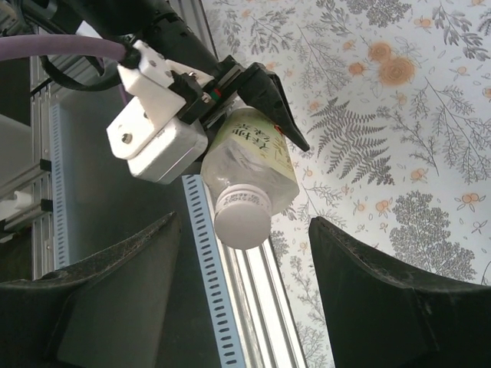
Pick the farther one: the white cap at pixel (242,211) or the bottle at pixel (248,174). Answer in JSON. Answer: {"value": "bottle"}
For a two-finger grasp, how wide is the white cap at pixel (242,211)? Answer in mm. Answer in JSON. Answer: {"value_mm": 28}
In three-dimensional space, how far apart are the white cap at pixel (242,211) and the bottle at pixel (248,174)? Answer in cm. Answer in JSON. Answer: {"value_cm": 3.2}
